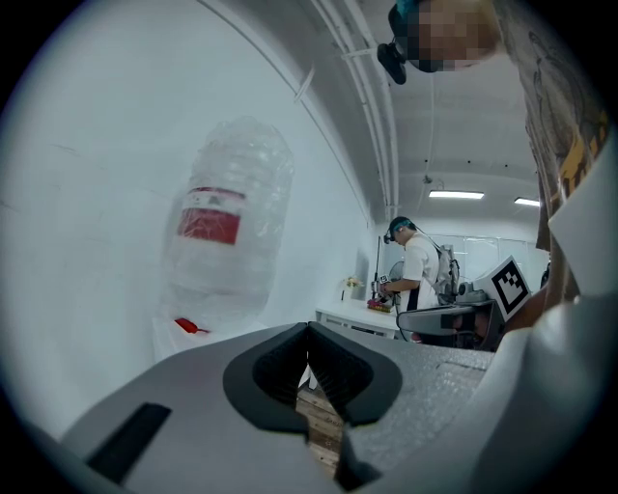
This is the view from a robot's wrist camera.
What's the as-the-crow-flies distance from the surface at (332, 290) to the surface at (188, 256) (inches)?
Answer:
Straight line: 50.6in.
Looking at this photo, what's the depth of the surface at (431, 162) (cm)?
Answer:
239.3cm.
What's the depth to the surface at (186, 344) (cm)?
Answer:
19.8cm or so.
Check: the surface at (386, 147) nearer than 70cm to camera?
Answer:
No
